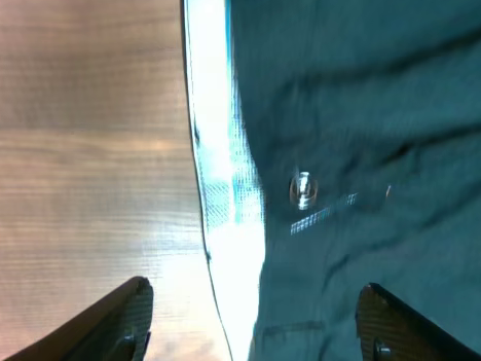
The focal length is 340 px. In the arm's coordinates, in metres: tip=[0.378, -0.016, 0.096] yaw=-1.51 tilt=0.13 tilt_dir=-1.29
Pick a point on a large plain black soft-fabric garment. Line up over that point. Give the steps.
Large plain black soft-fabric garment: at (412, 87)
Where the gripper would land: (232, 159)
Offset right in the picture ≈ 0.098 m
Offset up in the picture ≈ 0.041 m
Picture right, in the arm's axes = (cos(yaw), sin(yaw)) = (cos(-1.51), sin(-1.51)) = (0.061, -0.998)
Picture up, in the arm's axes = (-sin(yaw), cos(yaw)) = (0.998, 0.061)
Move = offset right · picture right + offset up · picture up = 0.098 · (0.061, -0.998) + 0.041 · (0.998, 0.061) = (0.047, -0.095) m
New position = tip + move = (0.378, -0.016) + (0.047, -0.095) = (0.425, -0.111) m
Distance to move = √(0.047² + (-0.095)²) = 0.106 m
Lined up to begin with (within 0.02 m)? 0.106 ≥ 0.02, so no
